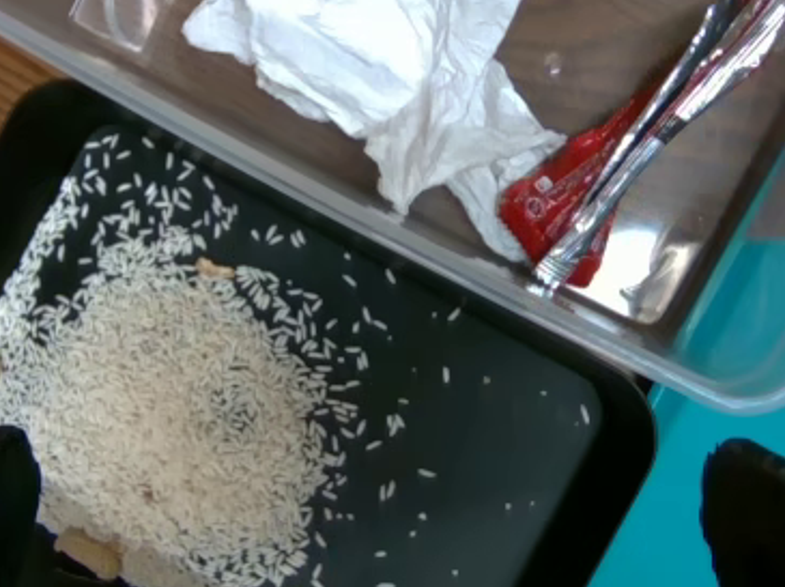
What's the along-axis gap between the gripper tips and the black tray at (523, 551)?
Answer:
120mm.
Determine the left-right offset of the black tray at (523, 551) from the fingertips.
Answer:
60mm to the right.
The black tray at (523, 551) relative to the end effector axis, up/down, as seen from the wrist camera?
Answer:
167mm down.
